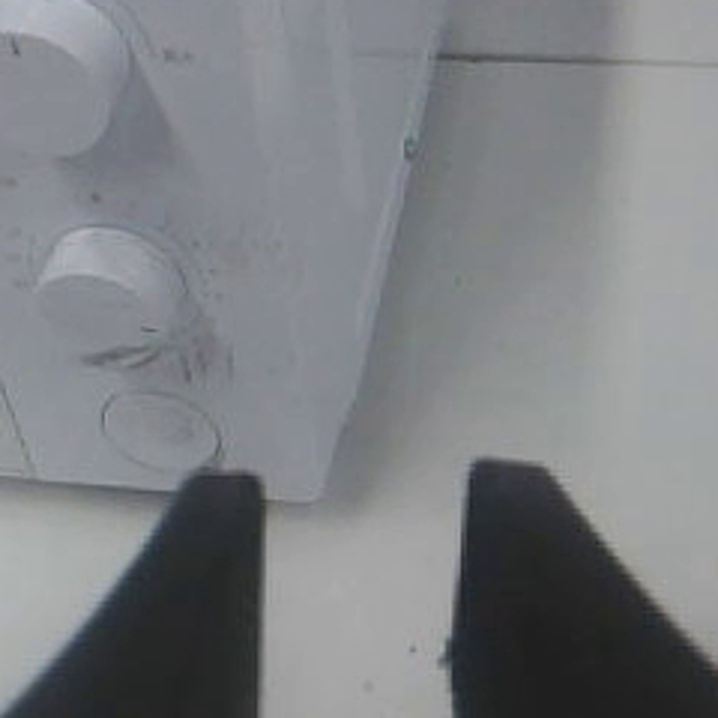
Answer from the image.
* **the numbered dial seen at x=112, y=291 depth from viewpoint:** 37.6 centimetres
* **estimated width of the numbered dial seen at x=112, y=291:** 3.7 centimetres
